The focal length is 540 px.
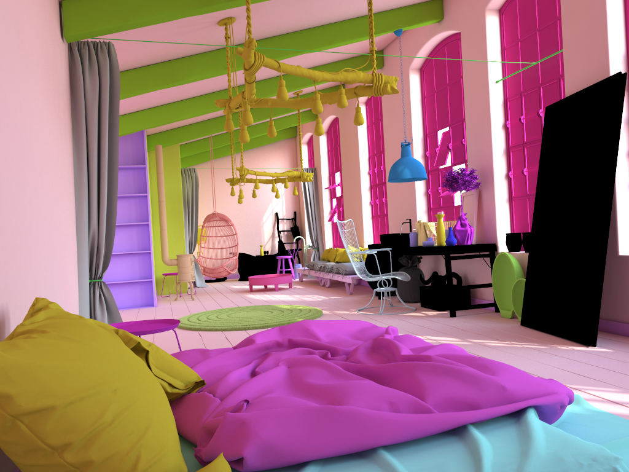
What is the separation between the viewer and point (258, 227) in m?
15.0

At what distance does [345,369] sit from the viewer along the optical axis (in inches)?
102

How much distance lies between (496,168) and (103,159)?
4372mm

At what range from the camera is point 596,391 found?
10.6 feet

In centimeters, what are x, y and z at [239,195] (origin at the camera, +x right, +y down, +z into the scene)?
(-139, -88, 1015)

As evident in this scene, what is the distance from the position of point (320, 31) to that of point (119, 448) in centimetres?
625

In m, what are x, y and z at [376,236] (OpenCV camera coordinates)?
(1.20, -0.10, 10.63)

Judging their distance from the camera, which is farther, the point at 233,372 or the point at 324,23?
the point at 324,23

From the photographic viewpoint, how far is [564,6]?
5206mm

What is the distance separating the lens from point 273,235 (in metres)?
15.1

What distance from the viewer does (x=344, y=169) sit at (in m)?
11.5

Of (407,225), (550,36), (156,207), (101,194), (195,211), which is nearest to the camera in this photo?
(101,194)

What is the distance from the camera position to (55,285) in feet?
11.1

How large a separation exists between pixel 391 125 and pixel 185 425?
302 inches

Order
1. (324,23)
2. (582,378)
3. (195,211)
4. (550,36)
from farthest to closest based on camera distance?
(195,211) → (324,23) → (550,36) → (582,378)

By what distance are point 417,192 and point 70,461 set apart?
7446 millimetres

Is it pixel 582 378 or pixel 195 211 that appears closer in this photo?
pixel 582 378

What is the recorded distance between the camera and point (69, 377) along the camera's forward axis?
1.54 m

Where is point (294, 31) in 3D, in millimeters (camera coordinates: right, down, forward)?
(-248, -2615, 6766)

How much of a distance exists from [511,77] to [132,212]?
20.3ft

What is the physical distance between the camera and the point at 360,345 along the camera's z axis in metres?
2.76

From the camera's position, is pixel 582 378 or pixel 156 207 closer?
pixel 582 378

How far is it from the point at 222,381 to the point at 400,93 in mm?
7248
